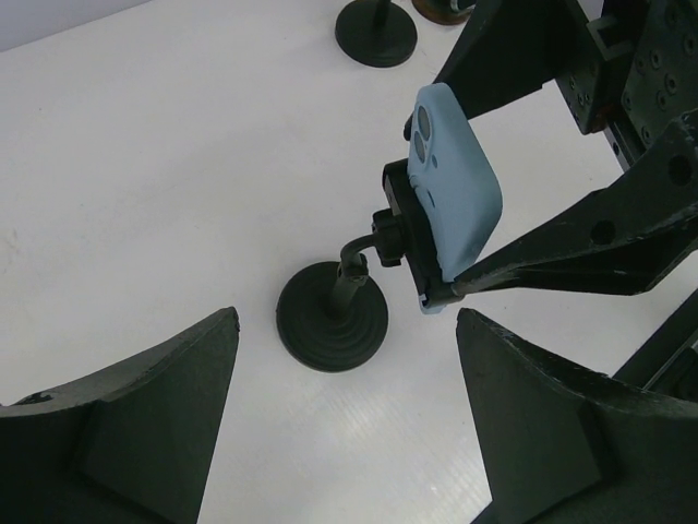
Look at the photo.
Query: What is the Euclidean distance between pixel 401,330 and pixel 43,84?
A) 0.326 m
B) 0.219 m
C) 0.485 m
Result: C
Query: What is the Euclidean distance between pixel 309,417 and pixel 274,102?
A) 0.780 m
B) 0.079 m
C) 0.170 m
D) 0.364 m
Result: D
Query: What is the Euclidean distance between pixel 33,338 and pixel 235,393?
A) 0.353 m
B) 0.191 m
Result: B
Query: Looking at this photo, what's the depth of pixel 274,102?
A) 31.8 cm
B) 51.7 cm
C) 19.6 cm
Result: B
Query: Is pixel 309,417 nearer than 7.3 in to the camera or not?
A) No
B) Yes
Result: A
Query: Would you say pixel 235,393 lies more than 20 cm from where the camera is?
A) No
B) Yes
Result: B
